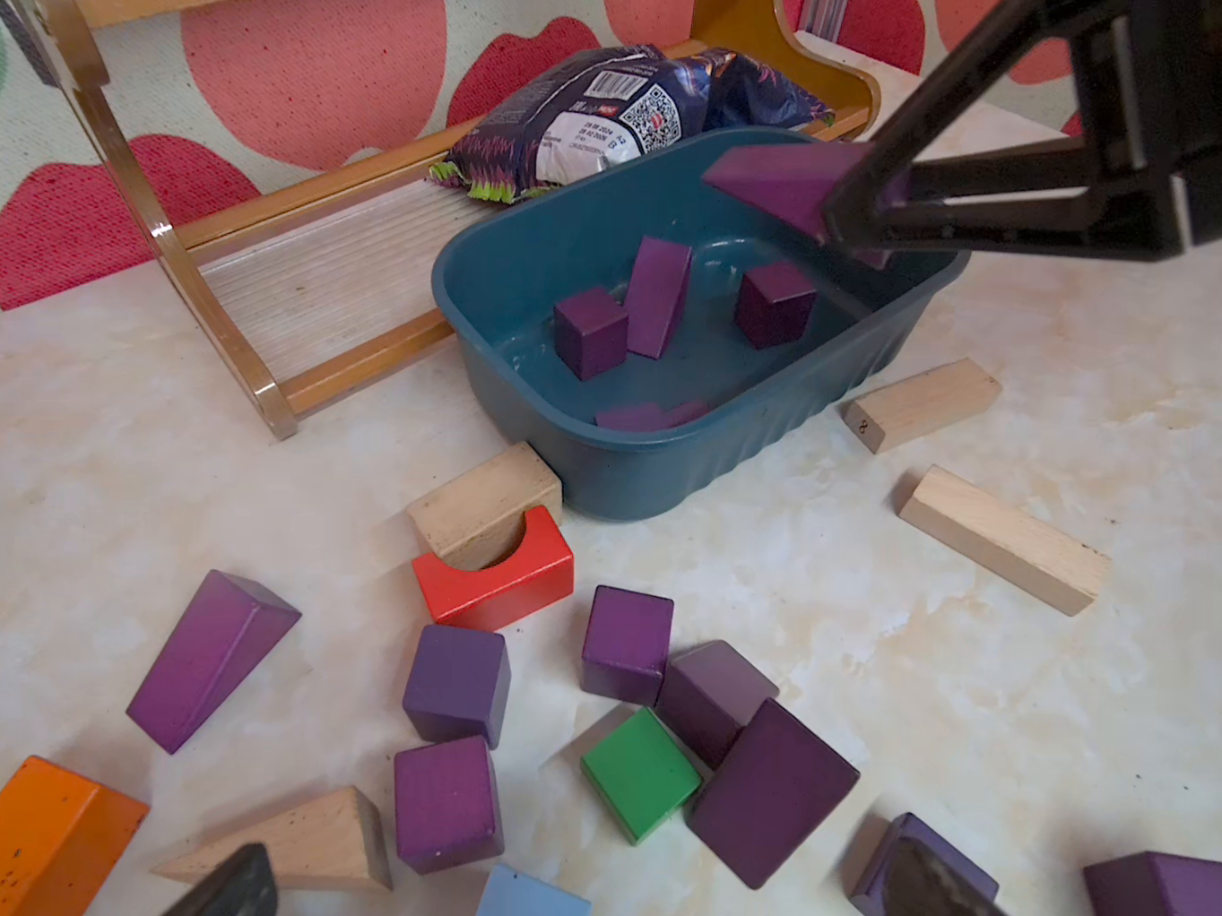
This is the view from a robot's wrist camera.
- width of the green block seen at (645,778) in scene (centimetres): 2.9
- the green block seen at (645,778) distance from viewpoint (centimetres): 20.0
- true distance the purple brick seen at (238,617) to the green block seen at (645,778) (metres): 0.159
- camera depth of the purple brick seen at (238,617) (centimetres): 22.7
